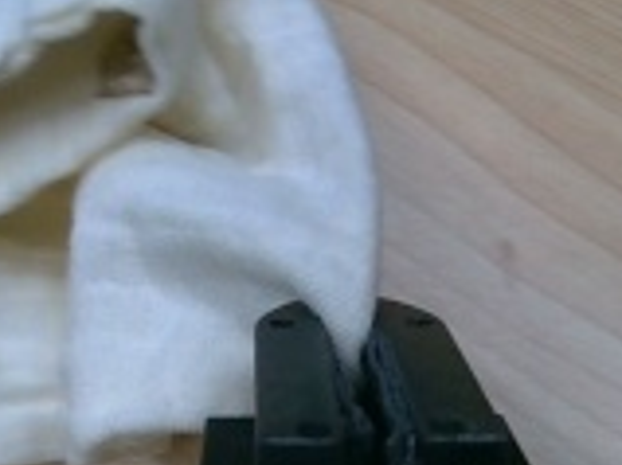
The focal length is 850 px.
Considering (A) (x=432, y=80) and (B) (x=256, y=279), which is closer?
(B) (x=256, y=279)

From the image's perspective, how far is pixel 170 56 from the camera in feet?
0.41

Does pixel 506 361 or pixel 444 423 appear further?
pixel 506 361

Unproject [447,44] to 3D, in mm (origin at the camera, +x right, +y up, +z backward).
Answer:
(27, 37, -176)

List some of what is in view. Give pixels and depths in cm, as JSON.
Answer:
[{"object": "white fabric", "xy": [33, 173], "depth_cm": 12.7}]

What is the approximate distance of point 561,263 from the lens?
0.475 ft

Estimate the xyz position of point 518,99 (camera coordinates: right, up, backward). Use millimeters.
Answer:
(39, 25, -166)

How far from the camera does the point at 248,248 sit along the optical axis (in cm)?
11.3

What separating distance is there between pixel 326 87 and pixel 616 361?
0.06m

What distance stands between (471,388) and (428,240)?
0.230 ft

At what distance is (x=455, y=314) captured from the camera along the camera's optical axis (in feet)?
0.47

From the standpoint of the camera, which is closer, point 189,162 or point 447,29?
point 189,162

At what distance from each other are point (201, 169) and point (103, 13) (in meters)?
0.03

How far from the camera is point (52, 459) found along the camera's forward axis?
124 millimetres

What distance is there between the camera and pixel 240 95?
13.9 cm

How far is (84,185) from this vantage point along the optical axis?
12.4 centimetres

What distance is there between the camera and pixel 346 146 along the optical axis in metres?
0.13
